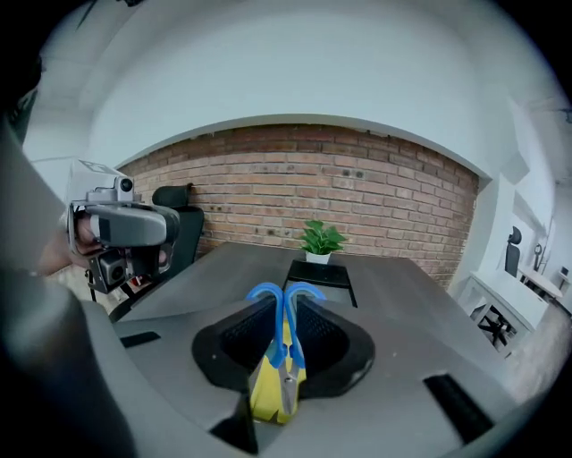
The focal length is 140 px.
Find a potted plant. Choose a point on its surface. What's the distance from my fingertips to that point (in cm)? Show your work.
Where the fingertips would meet: pixel (277, 294), depth ~ 10.7 cm
Potted plant: pixel (320, 241), depth ~ 50.9 cm
Ahead = object depth - fingertip depth = 50.9 - 10.7 = 40.2 cm
Right of the fingertips ~ 13.9 cm
Down from the fingertips ~ -1.3 cm
Total distance = sqrt(ahead**2 + right**2 + down**2) = sqrt(40.2**2 + 13.9**2 + (-1.3)**2) = 42.6 cm
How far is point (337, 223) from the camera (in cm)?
70.0
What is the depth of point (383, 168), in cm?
57.6
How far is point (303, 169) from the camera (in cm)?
65.2
